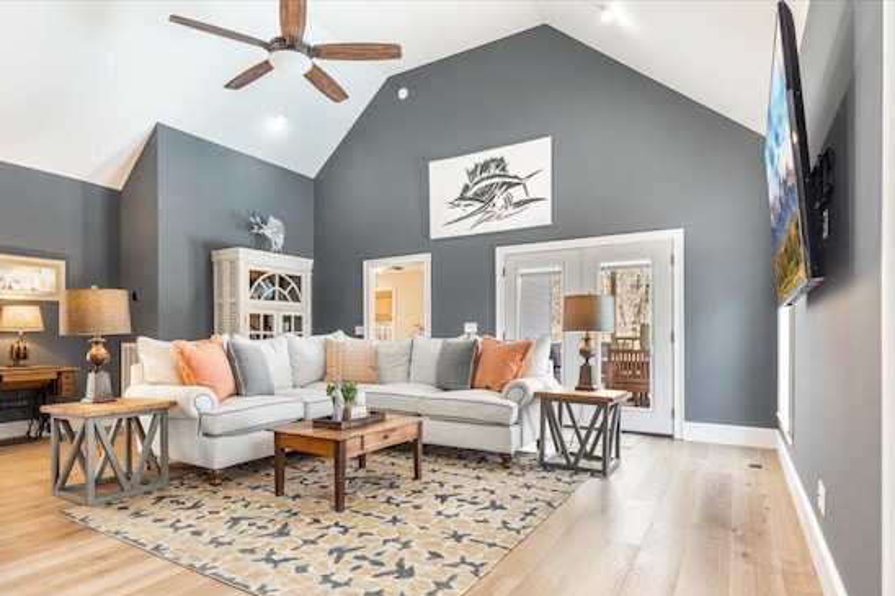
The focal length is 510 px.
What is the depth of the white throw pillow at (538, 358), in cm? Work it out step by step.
Opposite edges: (540, 337), (540, 377)
True size ≈ 34.9 cm
Apparent size = 377 - 337 = 40 px
Depth = focal length * true size / apparent size = 510 * 34.9 / 40 = 445.0 cm
